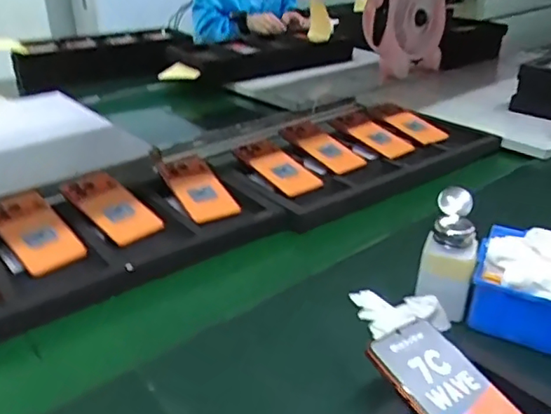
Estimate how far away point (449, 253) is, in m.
0.56
